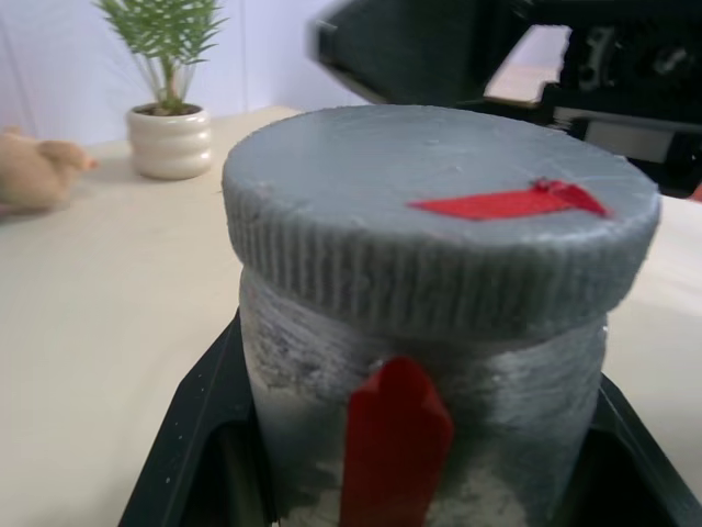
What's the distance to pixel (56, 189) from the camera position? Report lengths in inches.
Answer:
Estimated at 16.1 inches.
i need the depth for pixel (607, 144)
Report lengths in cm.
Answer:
I'd say 11.1 centimeters.
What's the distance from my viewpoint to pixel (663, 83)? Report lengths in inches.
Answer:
The depth is 3.9 inches.
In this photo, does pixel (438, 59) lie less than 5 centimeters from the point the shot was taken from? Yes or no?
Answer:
No
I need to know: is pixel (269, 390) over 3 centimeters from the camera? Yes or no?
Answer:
Yes
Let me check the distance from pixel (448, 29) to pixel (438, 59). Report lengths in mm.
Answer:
Somewhere around 6 millimeters.
